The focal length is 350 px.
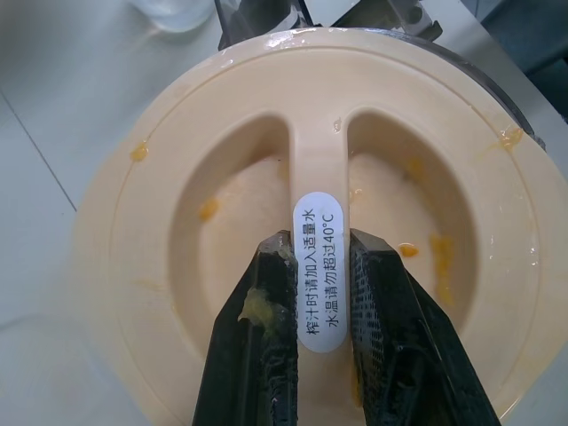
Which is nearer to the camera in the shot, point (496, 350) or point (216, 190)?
point (496, 350)

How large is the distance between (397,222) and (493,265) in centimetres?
2.9

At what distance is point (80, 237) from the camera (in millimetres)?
103

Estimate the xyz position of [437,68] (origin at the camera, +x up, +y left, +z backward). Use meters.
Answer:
(0.046, -0.048, -0.110)

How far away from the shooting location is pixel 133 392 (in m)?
0.097

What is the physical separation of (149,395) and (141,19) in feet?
1.047

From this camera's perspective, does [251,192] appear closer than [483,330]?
No

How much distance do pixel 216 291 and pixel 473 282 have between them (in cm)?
7.7

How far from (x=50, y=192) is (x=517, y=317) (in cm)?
36.8

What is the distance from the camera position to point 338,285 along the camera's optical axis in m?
0.091

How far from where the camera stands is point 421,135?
106mm

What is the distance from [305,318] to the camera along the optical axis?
90 mm

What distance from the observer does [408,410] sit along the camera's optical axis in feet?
0.205

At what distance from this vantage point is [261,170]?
0.117 meters

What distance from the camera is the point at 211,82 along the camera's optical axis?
0.111m

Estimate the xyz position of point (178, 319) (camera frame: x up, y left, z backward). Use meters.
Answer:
(-0.030, 0.030, -0.100)

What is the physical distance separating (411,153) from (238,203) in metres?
0.058

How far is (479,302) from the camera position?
0.095m

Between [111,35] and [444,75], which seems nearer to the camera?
[444,75]

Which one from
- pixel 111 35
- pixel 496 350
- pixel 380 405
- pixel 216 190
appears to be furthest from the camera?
pixel 111 35

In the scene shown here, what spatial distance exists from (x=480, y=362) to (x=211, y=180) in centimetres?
9.2

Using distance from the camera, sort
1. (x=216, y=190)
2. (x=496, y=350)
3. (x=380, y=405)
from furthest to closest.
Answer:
(x=216, y=190) > (x=496, y=350) > (x=380, y=405)

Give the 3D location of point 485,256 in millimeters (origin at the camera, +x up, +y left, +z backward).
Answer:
(-12, -56, -97)
